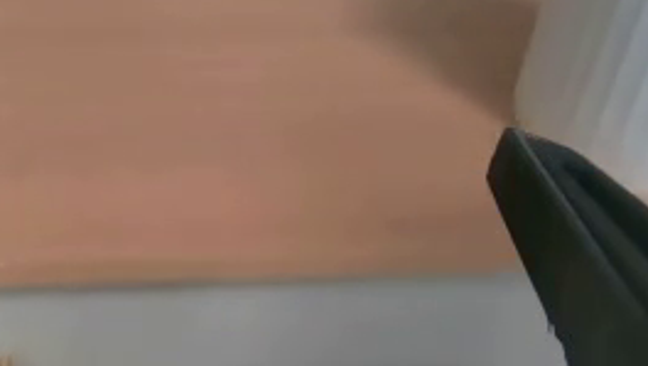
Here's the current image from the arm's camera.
How far is it from the point at [79, 327] over to the point at [364, 195] (millimetres)? Answer: about 183 millimetres
distance camera the point at [79, 327]
Give it in millimetres. Answer: about 449 millimetres
Tell me the distance from the viewpoint to the point at [298, 18]. Give it in millimetres. Answer: about 664 millimetres
Along the viewing direction, how far away is the point at [364, 195] (millimetres)? Answer: about 486 millimetres
What distance is the point at [447, 342] from the camera at (millimetres)? Answer: about 529 millimetres
The point at [443, 92] is it farther from camera than the point at [288, 323]? Reply YES or NO. Answer: YES
is the camera less than 230 millimetres away from the point at [366, 323]
Reply YES or NO. Answer: NO
